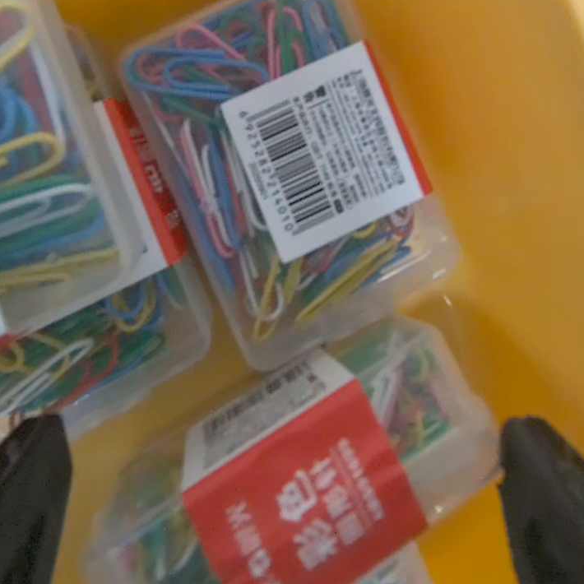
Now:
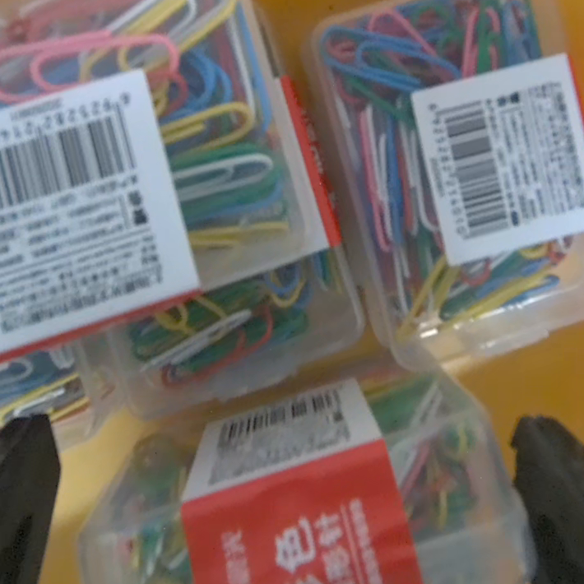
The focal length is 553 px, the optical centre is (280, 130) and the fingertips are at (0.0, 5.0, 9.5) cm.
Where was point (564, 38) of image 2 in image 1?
[361, 27]
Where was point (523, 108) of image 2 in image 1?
[330, 100]
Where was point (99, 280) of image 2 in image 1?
out of view
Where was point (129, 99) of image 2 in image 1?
out of view
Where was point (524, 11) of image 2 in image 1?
[327, 5]
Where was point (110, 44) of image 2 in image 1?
out of view
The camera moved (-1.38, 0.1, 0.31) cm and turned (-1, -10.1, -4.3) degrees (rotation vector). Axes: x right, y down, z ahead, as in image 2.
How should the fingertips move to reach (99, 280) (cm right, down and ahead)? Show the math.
In image 1: out of view, so can't triangulate
Depth: about 7.8 cm
Right of the camera = (x - centre x) * depth / focal length = (99 - 280) * 7.8 / 553 = -2.6 cm
Down from the camera = (y - centre y) * depth / focal length = (280 - 130) * 7.8 / 553 = 2.1 cm
From the fingertips = (right, down, depth) - fingertips = (-2.6, 2.1, 7.8) - (0.0, 5.0, 9.5) = (-2.6, -2.9, -1.7) cm
Between the fingers? no
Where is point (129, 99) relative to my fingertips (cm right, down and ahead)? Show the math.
In image 1: out of view, so can't triangulate
Depth: about 8.0 cm
Right of the camera = (x - centre x) * depth / focal length = (129 - 280) * 8.0 / 553 = -2.2 cm
Down from the camera = (y - centre y) * depth / focal length = (99 - 130) * 8.0 / 553 = -0.4 cm
From the fingertips = (right, down, depth) - fingertips = (-2.2, -0.4, 8.0) - (0.0, 5.0, 9.5) = (-2.2, -5.4, -1.5) cm
Between the fingers? no
